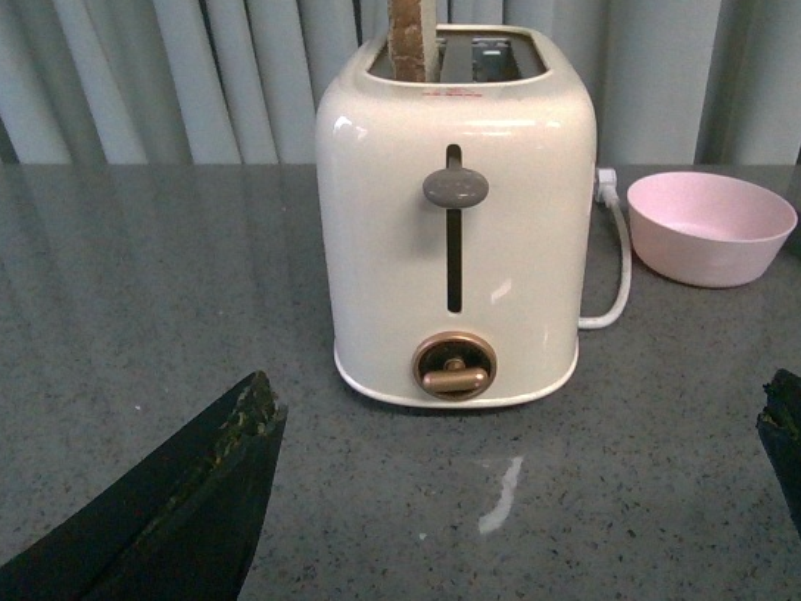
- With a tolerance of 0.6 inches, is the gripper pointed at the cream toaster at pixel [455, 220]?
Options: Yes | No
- No
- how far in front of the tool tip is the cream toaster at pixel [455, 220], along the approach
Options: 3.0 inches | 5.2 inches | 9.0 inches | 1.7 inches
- 5.2 inches
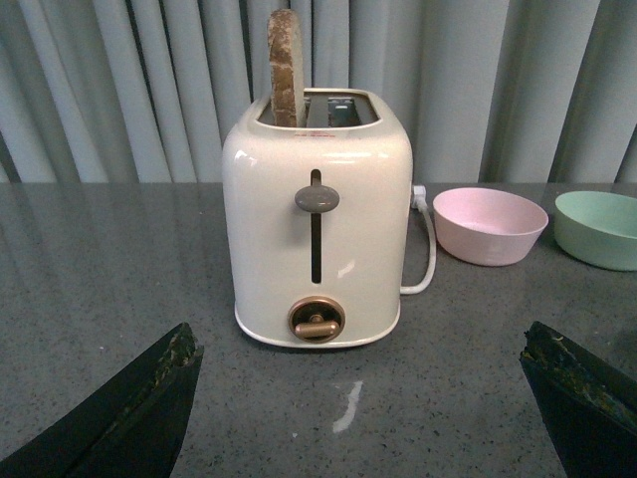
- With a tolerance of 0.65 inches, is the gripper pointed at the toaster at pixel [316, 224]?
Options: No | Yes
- No
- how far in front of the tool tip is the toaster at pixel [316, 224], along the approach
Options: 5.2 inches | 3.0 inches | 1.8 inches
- 5.2 inches
